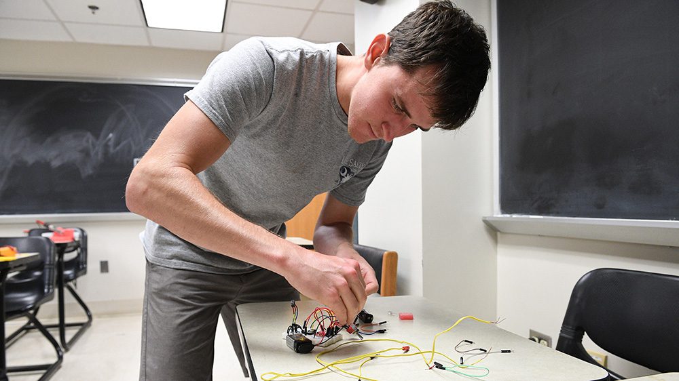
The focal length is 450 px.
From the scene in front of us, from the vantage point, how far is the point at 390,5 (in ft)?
7.41

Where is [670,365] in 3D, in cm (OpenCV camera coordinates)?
(78, 41, 106)

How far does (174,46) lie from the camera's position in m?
4.17

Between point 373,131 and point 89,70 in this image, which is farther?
point 89,70

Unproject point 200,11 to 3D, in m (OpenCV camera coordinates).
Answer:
(-1.04, -1.35, 3.39)

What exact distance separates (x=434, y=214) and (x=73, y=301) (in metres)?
3.52

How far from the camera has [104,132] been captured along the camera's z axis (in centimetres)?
409

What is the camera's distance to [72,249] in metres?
3.47

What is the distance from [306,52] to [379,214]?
1.56 meters

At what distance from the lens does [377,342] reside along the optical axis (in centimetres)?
82

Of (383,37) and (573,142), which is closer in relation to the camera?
(383,37)

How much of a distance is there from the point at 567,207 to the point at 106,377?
2581 millimetres

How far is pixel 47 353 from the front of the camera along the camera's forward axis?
3035 millimetres

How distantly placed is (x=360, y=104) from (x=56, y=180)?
12.9ft

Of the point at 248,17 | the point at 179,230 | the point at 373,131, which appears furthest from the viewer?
the point at 248,17

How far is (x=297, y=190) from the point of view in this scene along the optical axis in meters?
1.11

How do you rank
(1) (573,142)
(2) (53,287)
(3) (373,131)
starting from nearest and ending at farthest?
(3) (373,131) → (1) (573,142) → (2) (53,287)

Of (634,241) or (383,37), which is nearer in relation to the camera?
(383,37)

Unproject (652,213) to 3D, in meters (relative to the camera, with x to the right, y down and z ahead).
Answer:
(0.95, 0.07, 1.38)

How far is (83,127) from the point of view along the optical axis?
4039 millimetres

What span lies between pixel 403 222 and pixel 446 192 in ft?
0.89

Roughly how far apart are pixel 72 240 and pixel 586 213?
329cm

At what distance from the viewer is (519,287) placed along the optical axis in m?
1.97
